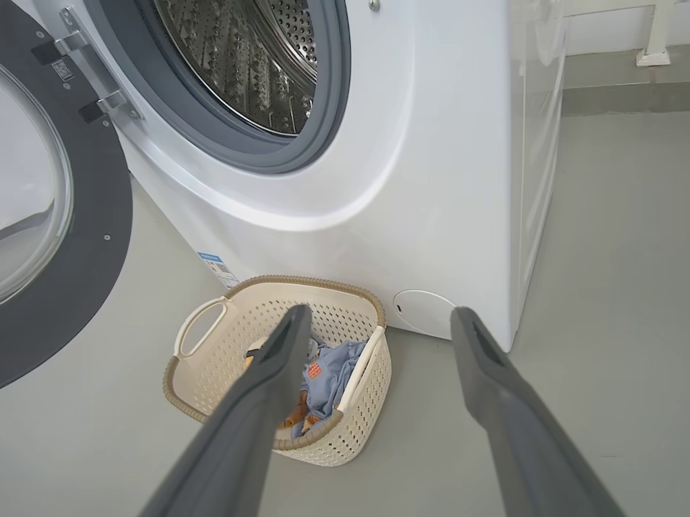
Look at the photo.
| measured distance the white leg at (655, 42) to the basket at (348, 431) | 1.025 m |
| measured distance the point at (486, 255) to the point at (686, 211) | 0.470 m |
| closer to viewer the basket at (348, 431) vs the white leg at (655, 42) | the basket |
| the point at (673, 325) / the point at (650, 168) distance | 0.379 m |
